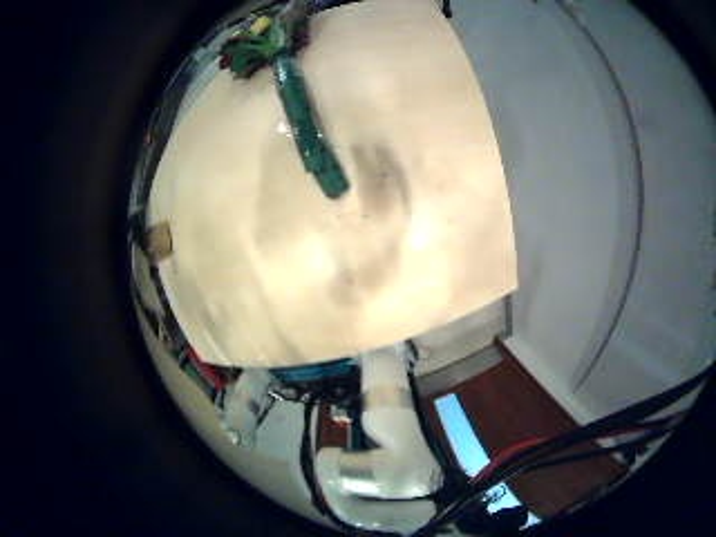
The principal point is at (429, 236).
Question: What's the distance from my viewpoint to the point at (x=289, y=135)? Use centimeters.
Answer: ~18.6 centimeters

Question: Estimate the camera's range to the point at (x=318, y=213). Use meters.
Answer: ~0.225 meters

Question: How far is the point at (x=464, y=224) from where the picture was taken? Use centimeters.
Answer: ~29.3 centimeters

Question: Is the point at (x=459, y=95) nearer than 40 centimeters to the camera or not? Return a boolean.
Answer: true

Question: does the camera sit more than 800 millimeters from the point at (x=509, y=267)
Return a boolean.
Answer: false

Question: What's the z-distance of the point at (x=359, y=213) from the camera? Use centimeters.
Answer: ~24.2 centimeters

